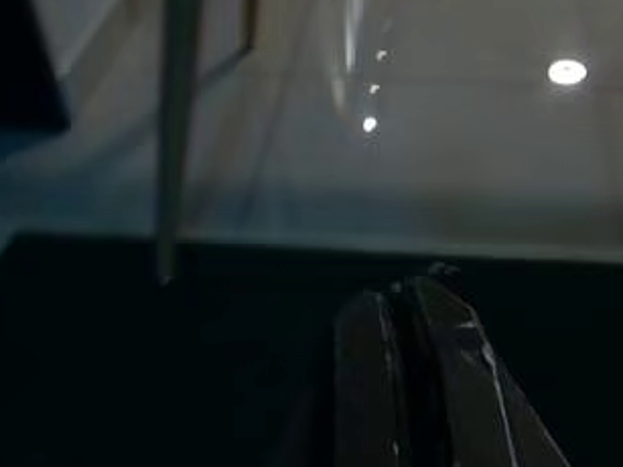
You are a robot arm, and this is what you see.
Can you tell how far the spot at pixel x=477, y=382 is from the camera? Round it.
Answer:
I'd estimate 0.08 m.
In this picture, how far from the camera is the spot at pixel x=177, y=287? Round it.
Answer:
Around 1.15 m.
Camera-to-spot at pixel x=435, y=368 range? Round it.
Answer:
Roughly 0.08 m.
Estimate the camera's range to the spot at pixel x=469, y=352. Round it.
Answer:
The camera is 0.09 m from the spot at pixel x=469, y=352.
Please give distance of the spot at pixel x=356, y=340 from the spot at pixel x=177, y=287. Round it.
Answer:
approx 1.07 m
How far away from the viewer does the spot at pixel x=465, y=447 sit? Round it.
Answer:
The spot at pixel x=465, y=447 sits about 0.08 m away.
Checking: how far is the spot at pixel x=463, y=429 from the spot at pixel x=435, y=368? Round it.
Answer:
I'd say 0.01 m.
